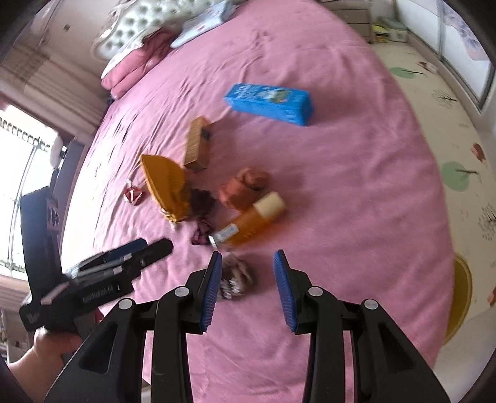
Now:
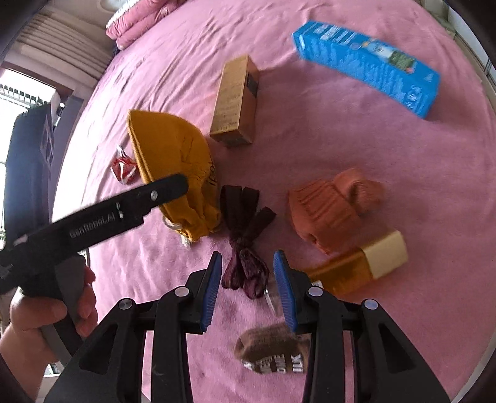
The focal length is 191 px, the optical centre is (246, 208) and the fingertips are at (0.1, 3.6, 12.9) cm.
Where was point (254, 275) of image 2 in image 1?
[206, 231]
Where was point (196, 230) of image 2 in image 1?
[177, 214]
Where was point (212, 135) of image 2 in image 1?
[185, 165]
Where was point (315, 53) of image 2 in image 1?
[238, 106]
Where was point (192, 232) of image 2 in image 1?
[176, 215]
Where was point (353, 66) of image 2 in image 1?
[257, 109]
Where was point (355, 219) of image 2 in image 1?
[249, 191]
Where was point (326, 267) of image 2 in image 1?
[238, 219]
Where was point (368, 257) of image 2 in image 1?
[258, 208]
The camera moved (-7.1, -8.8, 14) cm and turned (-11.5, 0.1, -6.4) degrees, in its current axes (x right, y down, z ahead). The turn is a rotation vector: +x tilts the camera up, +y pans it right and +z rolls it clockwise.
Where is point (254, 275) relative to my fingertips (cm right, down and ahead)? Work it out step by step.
In image 1: (206, 231)
Lens distortion: small
Without the rotation = (206, 231) rotated by (11.5, -0.1, 6.4) degrees = (206, 188)
Disparity in y = 188 − 275 = -87 px
Pixels from centre = 188 − 208 = -20 px
Depth = (focal length × move down − pixels from centre × move ahead) ÷ disparity = (191 × (-8.8) − (-20) × 14) ÷ (-87) = (-1680.8 − (-280)) ÷ (-87) = -1400.8 ÷ (-87) = 16.1 cm
Right of the camera ≈ 0.7 cm
Down from the camera ≈ 5.9 cm
Offset = (right, down, depth) − fingertips = (0.7, 5.9, 16.1) − (0.1, 3.6, 12.9) = (0.6, 2.3, 3.2) cm
Would the fingertips close on that exact spot? no
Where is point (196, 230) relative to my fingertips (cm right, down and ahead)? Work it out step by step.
In image 1: (177, 214)
Lens distortion: small
Without the rotation = (177, 214) rotated by (11.5, -0.1, 6.4) degrees = (177, 167)
Disparity in y = 167 − 230 = -63 px
Pixels from centre = 167 − 208 = -41 px
Depth = (focal length × move down − pixels from centre × move ahead) ÷ disparity = (191 × (-8.8) − (-41) × 14) ÷ (-63) = (-1680.8 − (-574)) ÷ (-63) = -1106.8 ÷ (-63) = 17.6 cm
Right of the camera ≈ -4.8 cm
Down from the camera ≈ 2.1 cm
Offset = (right, down, depth) − fingertips = (-4.8, 2.1, 17.6) − (0.1, 3.6, 12.9) = (-4.9, -1.5, 4.7) cm
Would the fingertips close on that exact spot? no
